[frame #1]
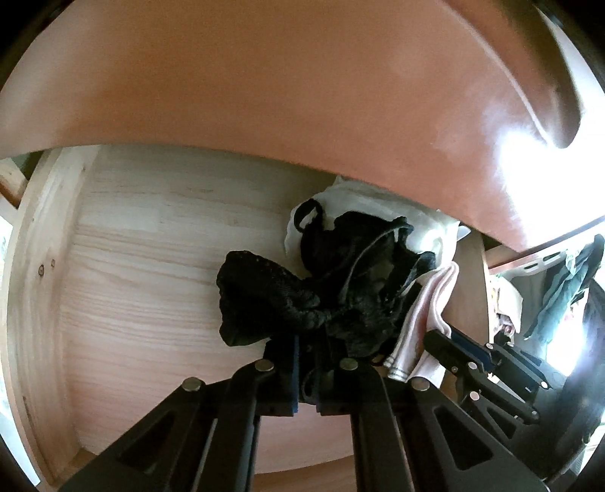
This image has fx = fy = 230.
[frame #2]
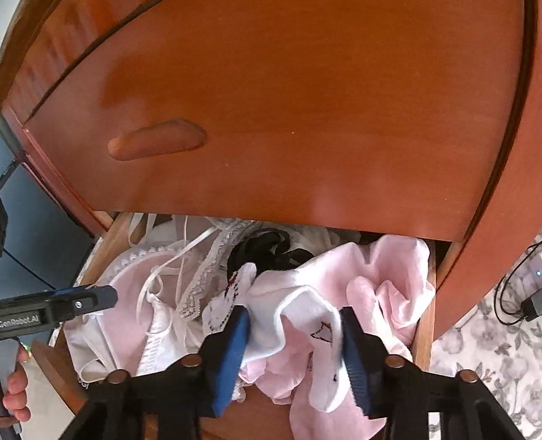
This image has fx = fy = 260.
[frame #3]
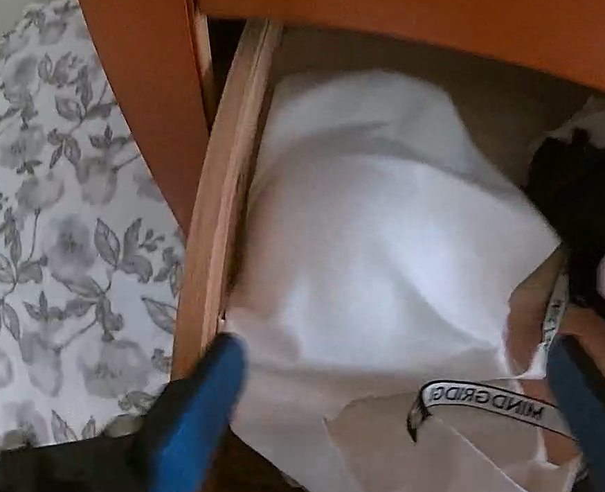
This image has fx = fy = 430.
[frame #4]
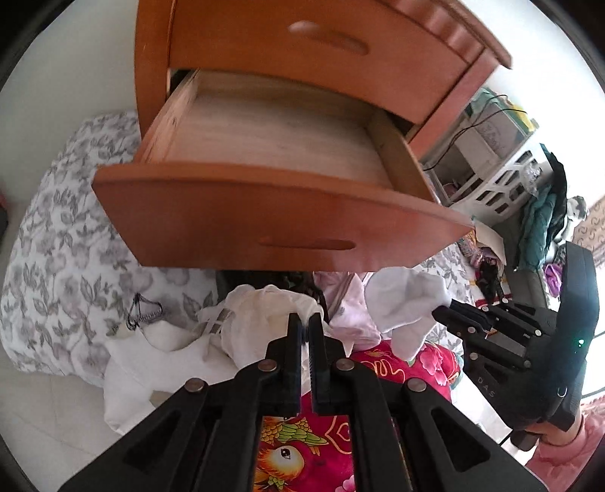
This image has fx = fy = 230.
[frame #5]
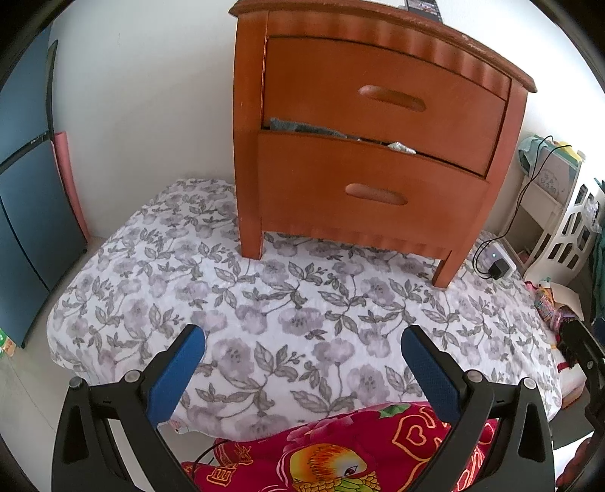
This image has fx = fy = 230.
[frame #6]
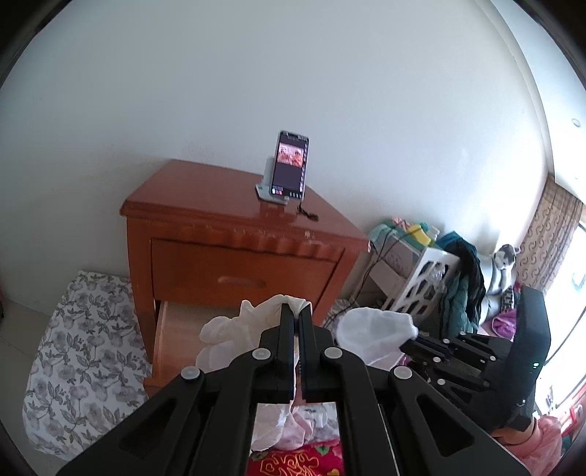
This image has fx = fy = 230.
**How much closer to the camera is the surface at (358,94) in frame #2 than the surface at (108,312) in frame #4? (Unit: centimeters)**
18.5 cm

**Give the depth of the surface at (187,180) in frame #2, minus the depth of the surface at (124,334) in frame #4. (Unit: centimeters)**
-5.4 cm

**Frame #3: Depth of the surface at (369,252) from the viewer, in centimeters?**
Approximately 15.6 cm

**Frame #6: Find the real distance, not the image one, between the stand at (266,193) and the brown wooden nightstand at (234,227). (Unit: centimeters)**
Approximately 14.4 cm

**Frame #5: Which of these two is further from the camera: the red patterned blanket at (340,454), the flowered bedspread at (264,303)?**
The flowered bedspread

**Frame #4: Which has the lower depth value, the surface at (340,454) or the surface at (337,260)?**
The surface at (340,454)

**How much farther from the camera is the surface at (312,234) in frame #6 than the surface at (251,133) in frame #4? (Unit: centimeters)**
11.3 cm

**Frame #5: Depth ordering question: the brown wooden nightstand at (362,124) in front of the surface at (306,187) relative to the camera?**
Yes

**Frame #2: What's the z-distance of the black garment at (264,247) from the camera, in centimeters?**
Approximately 19.4 cm

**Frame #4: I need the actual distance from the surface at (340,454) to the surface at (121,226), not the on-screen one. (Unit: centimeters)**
Approximately 28.1 cm

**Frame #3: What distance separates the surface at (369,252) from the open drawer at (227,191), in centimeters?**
Approximately 5.7 cm

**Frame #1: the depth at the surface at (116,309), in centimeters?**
Approximately 20.3 cm

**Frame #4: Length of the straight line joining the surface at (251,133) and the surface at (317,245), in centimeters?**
Approximately 19.6 cm

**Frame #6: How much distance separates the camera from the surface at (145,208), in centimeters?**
Approximately 29.9 cm

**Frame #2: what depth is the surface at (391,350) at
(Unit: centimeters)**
Approximately 12.9 cm

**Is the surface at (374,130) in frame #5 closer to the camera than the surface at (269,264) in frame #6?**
Yes

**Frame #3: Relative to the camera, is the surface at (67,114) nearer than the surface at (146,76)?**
No

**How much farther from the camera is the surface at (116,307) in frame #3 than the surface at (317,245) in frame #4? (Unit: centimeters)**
12.9 cm

